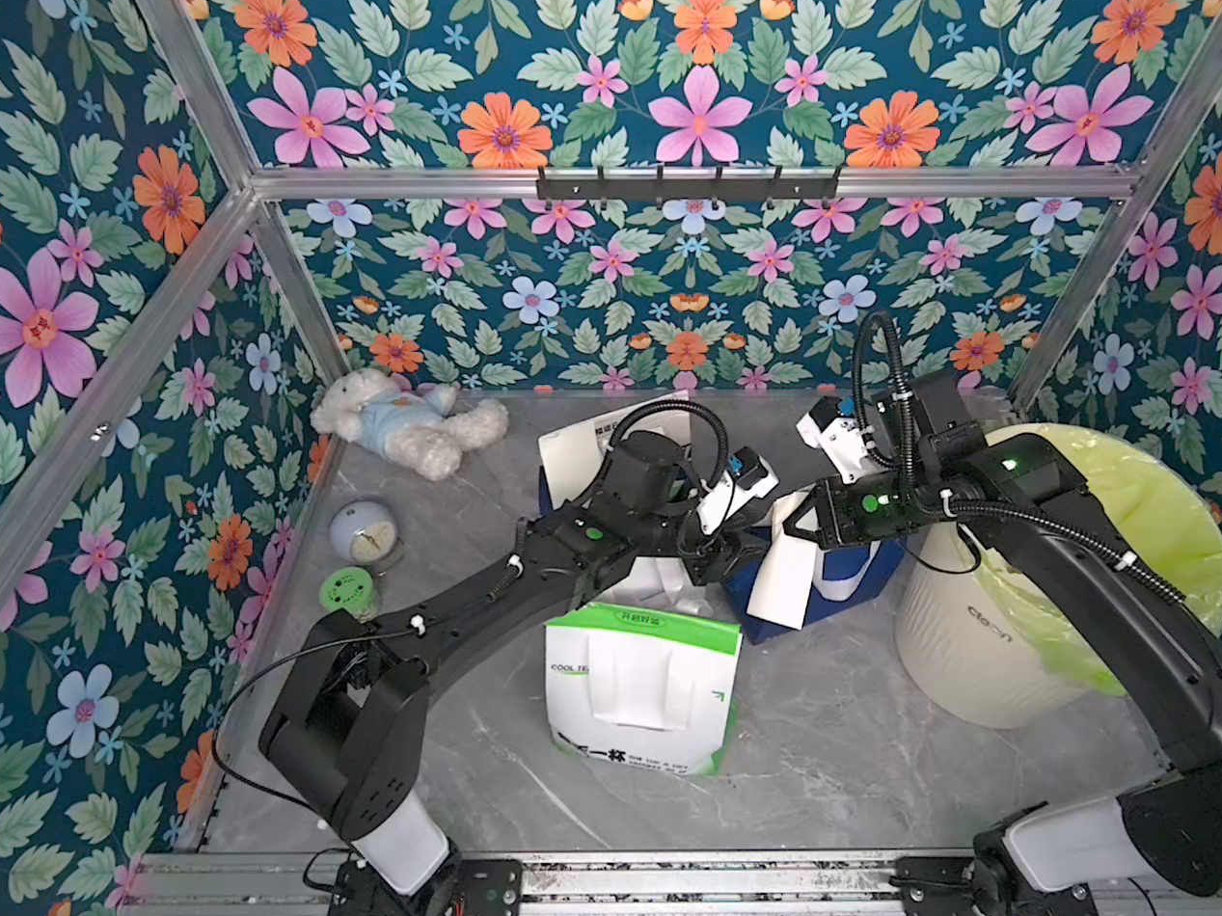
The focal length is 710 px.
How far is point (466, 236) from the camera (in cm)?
103.0
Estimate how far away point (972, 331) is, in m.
1.166
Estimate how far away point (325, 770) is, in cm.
45.2
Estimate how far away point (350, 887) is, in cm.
75.4
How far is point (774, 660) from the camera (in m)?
0.925
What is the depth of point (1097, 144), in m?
0.928
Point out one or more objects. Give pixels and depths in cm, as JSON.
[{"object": "aluminium base rail", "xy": [242, 897], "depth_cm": 77.0}, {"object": "front green white bag", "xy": [643, 672], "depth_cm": 72.4}, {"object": "white blue plush bear", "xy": [420, 431], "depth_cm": 104.1}, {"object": "white trash bin", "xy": [960, 630], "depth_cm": 71.0}]
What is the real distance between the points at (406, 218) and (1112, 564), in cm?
94.3
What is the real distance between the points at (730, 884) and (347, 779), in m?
0.495
